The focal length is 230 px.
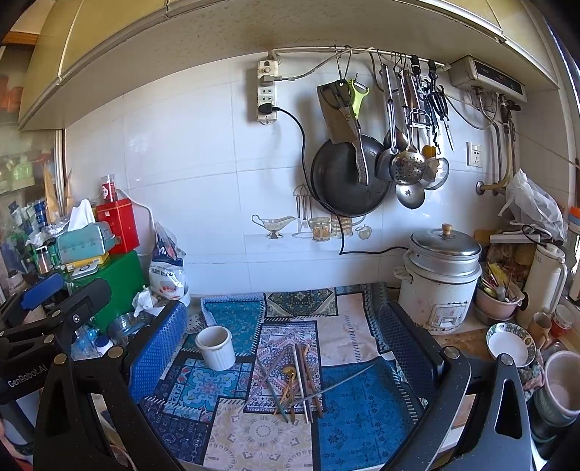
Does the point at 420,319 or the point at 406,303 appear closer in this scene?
the point at 420,319

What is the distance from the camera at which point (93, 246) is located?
531 mm

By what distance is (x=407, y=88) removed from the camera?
479 mm

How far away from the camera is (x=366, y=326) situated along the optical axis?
2.124 feet

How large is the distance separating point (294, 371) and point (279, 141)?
62.8 cm

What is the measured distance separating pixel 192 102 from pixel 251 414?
872 millimetres

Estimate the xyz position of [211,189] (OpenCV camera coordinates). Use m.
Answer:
(-0.247, -0.147, 0.681)

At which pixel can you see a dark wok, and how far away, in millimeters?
(348,180), 582 millimeters

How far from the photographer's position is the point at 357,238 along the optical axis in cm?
71.0

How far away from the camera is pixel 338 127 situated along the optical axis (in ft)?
1.778

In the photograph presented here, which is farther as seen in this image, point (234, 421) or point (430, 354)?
point (234, 421)

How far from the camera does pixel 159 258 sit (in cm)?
63.9

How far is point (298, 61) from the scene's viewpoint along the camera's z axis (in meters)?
0.543

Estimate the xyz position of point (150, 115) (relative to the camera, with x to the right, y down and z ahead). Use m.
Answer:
(-0.477, -0.418, 0.607)

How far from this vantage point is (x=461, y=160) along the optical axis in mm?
610

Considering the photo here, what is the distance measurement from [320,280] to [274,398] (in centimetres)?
42.4

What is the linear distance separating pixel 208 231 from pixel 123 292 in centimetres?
37.0

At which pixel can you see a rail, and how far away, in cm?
(362, 51), 46.1 cm

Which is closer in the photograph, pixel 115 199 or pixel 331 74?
pixel 331 74

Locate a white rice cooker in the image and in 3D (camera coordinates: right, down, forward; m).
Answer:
(440,276), at (0.381, 0.101, 0.480)
